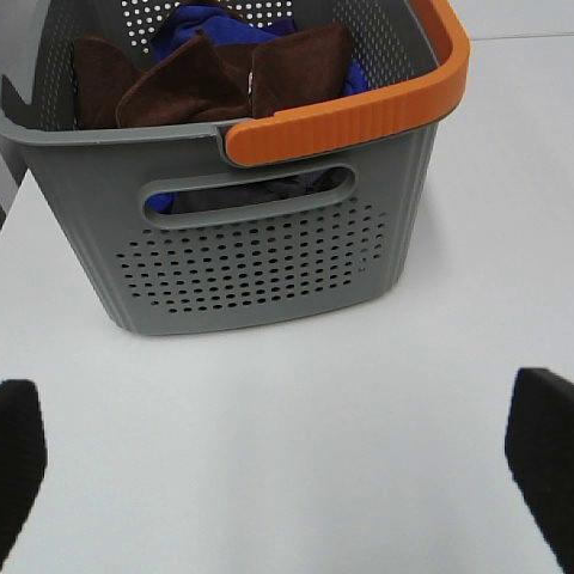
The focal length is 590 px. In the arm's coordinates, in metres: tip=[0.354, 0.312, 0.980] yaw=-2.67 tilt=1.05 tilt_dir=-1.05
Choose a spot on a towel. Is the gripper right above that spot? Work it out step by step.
Towel: at (214, 84)
Where the gripper would land: below the picture
Gap right in the picture ≈ -0.057 m
Gap up in the picture ≈ 0.366 m
Picture right, in the arm's axes = (cos(yaw), sin(yaw)) = (cos(-2.67), sin(-2.67)) = (-0.891, -0.454)
Picture up, in the arm's axes = (-sin(yaw), cos(yaw)) = (0.454, -0.891)
Move = gap right × picture right + gap up × picture up = -0.057 × (-0.891, -0.454) + 0.366 × (0.454, -0.891) = (0.217, -0.300) m
Target = tip + move = (0.354, 0.312) + (0.217, -0.300) = (0.571, 0.012) m
Distance to move = √(0.217² + (-0.300)²) = 0.370 m
Lined up (within 0.02 m)? 0.370 ≥ 0.02, so no
